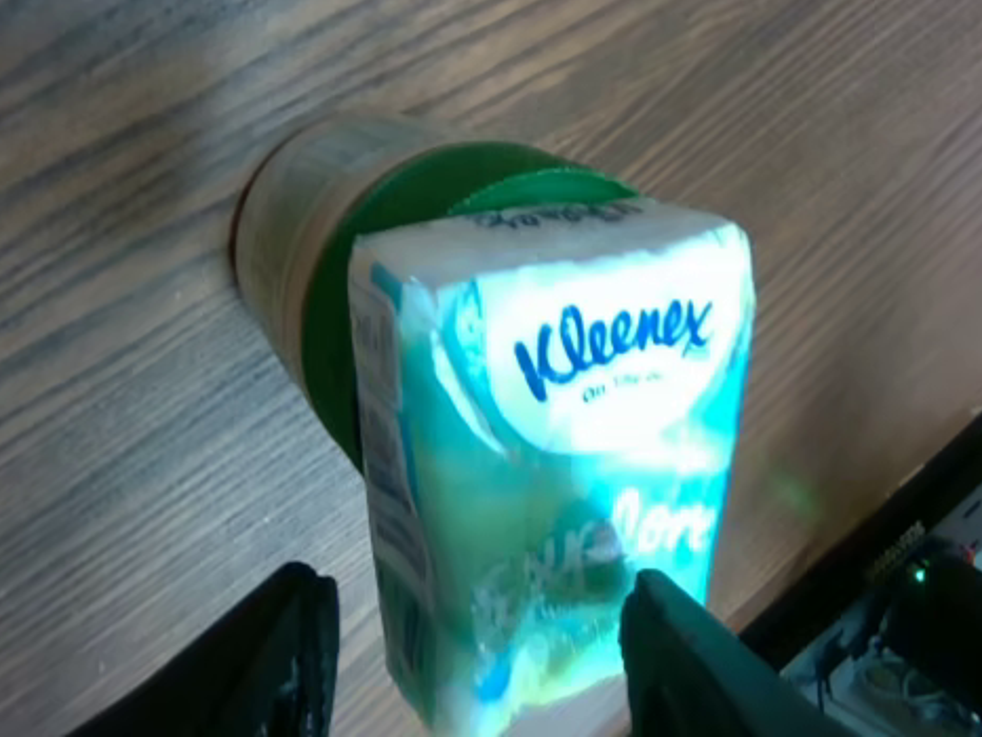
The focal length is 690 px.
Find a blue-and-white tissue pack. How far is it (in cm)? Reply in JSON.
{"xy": [551, 319], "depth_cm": 7.8}
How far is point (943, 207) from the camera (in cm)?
30.2
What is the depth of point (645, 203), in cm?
10.1
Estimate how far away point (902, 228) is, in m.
0.293
